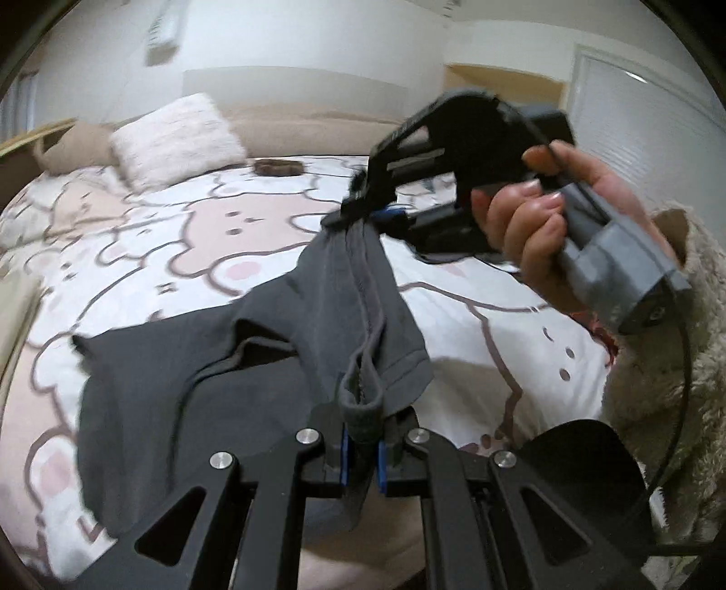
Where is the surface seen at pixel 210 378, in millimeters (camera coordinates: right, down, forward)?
(-118, 53, 194)

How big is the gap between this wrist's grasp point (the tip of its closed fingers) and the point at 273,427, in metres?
0.091

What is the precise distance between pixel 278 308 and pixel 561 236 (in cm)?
19.8

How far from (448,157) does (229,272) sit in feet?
0.951

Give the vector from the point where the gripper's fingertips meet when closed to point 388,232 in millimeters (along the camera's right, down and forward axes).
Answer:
(20, -90, 61)

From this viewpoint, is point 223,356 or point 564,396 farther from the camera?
point 564,396

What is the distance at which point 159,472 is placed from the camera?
0.420 ft

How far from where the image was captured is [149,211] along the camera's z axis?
464 millimetres

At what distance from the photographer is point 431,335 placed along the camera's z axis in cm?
28.7

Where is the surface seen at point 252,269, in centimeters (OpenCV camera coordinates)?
(-13.9, -5.3, 33.7)

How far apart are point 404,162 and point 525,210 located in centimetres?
8.0

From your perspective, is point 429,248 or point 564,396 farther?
point 564,396

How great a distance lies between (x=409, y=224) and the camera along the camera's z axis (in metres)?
0.190

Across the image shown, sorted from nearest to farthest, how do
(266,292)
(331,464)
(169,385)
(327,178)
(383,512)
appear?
(331,464) → (383,512) → (169,385) → (266,292) → (327,178)

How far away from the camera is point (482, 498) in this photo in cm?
6.0

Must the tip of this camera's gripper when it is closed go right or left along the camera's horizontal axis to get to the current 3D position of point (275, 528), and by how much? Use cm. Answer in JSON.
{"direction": "left", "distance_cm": 1.8}

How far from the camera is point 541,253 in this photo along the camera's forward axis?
0.107 m

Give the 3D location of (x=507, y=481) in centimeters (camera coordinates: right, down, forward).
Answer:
(3.8, 4.4, 5.5)

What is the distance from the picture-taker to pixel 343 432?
3.32 inches

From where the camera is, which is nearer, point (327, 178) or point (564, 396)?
point (564, 396)

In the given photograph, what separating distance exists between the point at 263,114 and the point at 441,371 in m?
1.107

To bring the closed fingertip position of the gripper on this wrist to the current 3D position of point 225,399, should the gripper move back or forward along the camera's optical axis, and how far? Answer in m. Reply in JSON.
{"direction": "forward", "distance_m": 0.055}

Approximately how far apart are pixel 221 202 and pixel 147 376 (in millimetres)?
457

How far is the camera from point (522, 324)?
0.325 metres

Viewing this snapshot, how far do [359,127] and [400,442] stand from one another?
120.8 centimetres

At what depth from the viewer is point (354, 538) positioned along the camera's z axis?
136 millimetres

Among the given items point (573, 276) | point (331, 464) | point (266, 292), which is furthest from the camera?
point (266, 292)
